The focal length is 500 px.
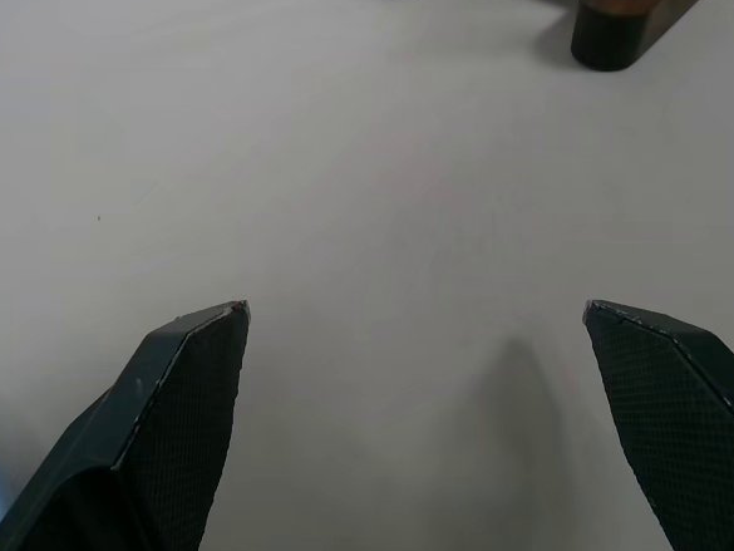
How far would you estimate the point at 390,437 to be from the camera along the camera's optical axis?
10.6 cm

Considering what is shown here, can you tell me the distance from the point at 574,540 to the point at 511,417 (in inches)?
1.00

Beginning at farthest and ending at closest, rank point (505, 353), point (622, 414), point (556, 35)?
1. point (556, 35)
2. point (505, 353)
3. point (622, 414)

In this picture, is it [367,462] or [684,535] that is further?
[367,462]

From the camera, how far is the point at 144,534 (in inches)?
2.44

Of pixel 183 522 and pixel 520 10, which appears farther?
pixel 520 10

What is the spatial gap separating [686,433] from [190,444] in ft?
0.228

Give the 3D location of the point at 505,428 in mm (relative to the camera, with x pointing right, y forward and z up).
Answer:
(29, 104, -32)

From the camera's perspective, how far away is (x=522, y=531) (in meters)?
0.091

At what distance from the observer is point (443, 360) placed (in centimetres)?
11.5

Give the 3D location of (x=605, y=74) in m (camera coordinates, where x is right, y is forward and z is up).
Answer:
(0.079, 0.162, 0.067)

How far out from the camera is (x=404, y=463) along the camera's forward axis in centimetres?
10.2

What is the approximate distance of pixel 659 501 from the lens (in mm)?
76

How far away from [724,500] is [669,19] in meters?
0.165

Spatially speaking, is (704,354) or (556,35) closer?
(704,354)

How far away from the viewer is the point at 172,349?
7.0cm

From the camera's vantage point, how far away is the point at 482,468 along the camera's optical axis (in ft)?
0.328

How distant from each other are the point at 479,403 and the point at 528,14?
15.3 centimetres

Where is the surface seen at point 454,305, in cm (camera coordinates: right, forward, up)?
(2.2, 12.2, -0.7)

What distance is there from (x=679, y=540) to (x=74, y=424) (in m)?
0.085

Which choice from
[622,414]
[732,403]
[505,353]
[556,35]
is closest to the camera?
[732,403]

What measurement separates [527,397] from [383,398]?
0.103ft

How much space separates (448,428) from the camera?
106mm
